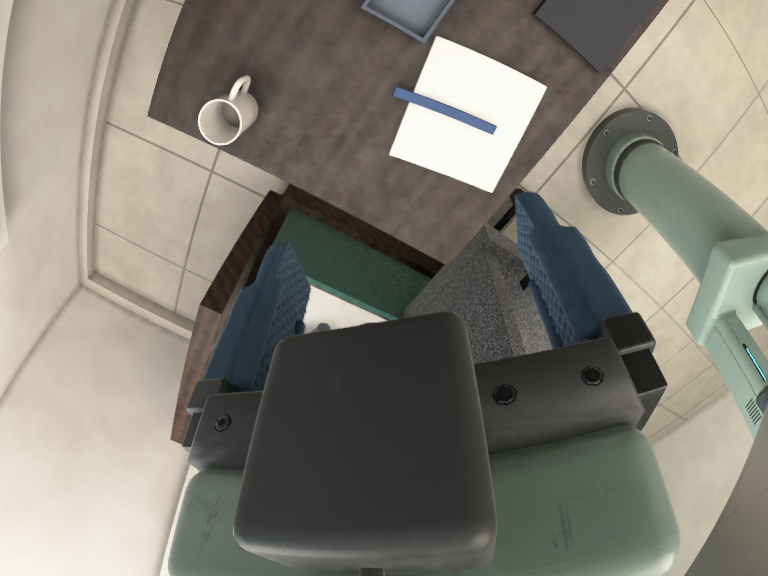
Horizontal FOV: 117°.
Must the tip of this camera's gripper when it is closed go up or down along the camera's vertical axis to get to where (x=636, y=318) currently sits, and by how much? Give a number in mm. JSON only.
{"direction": "down", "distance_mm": 26}

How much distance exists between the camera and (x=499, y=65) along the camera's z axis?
50.1 cm

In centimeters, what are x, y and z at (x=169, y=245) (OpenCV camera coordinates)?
(-106.7, -21.1, 165.0)

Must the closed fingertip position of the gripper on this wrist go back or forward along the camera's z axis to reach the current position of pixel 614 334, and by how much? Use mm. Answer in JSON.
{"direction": "back", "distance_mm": 80}

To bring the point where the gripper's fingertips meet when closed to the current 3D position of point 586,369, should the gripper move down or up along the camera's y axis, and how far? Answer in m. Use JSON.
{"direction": "down", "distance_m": 0.035}

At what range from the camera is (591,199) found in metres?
1.417

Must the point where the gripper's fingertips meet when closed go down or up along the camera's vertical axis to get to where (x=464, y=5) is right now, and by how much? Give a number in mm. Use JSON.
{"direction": "up", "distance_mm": 410}

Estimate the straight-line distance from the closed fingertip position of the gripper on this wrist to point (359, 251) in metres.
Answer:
1.230

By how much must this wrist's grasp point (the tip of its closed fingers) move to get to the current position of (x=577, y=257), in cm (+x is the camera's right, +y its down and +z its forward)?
(4.9, 1.0, -5.4)

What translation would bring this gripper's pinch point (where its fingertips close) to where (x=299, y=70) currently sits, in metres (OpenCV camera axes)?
(-0.145, -0.332, 0.368)

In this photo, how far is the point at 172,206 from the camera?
1509mm

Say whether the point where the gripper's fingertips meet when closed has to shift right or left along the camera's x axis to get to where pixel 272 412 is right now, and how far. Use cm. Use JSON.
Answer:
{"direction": "left", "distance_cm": 2.5}

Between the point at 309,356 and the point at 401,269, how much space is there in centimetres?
139.9

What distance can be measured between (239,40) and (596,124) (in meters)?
1.305

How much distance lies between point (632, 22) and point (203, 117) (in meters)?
0.716

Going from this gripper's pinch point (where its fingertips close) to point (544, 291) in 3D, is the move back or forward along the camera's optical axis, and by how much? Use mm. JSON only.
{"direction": "back", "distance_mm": 34}

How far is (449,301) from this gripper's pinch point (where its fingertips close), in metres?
0.880

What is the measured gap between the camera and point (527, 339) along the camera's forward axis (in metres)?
1.210

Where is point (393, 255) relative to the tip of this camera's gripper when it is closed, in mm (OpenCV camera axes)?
(28, -108, 1304)

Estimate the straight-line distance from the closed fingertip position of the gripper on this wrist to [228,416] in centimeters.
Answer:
10.3
